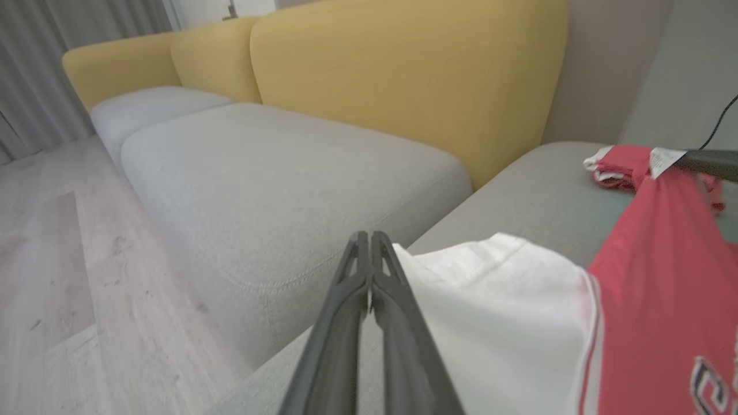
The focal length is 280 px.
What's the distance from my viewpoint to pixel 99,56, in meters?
Somewhere near 1.658 m.

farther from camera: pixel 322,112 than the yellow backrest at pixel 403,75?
yes

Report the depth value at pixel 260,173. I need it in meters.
The depth is 0.569 m.

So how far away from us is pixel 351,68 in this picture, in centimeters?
The depth is 80.7 cm.

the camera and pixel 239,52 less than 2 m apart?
yes

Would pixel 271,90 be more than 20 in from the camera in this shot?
yes

